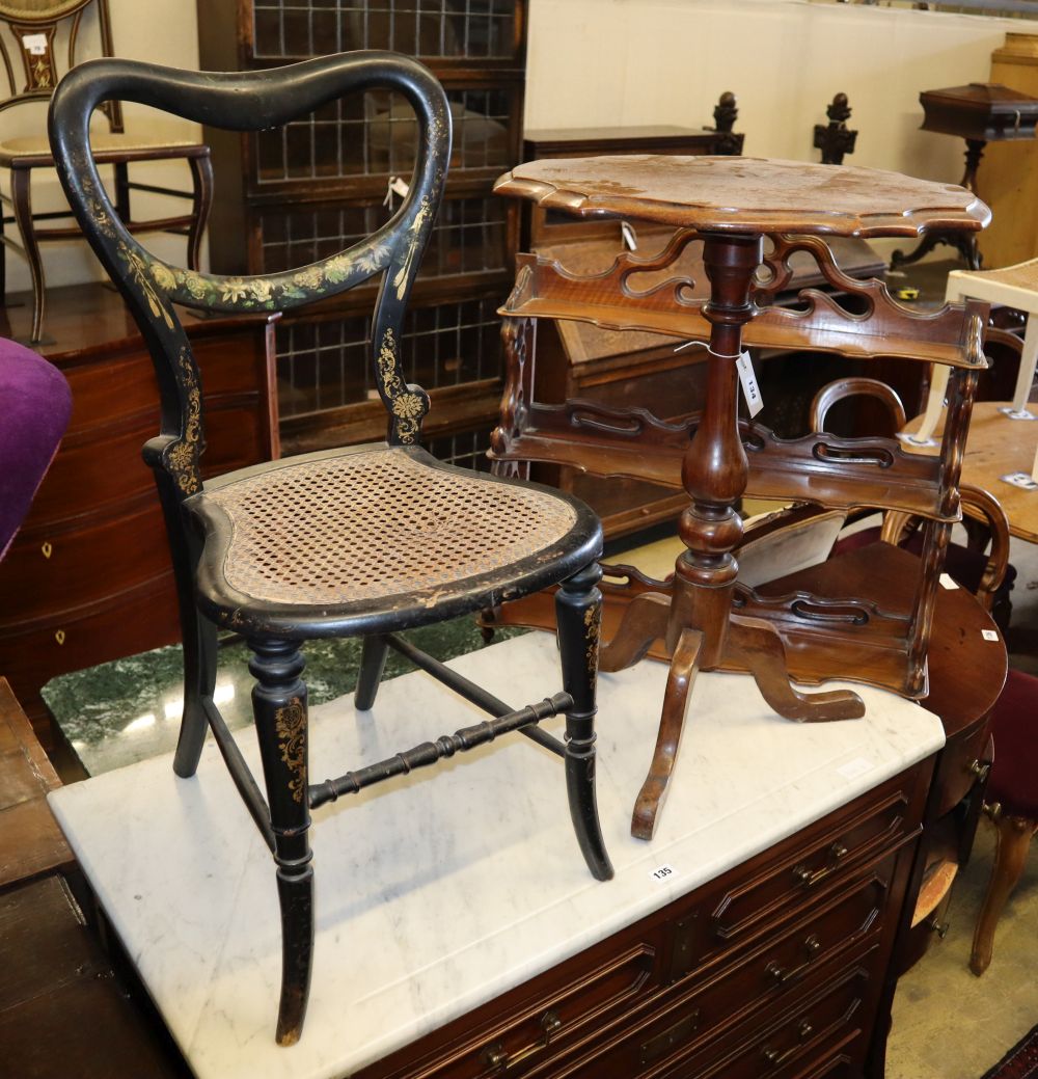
The black lacquered chair at pixel x=336, y=498 — how wide is it in reality? (in cm) Just the number.
37

Report the depth value at the black lacquered chair at pixel x=336, y=498. (in cm) Just the number.
168

Check which is bigger: the black lacquered chair at pixel x=336, y=498 or the mahogany table top at pixel x=744, y=193.
black lacquered chair

How big is the paper price tag at pixel x=748, y=384 along its longest side? (in cm) Just the number.
7

Tell me: the mahogany table top at pixel x=744, y=193 or the paper price tag at pixel x=748, y=384, which is nearer the camera?
mahogany table top

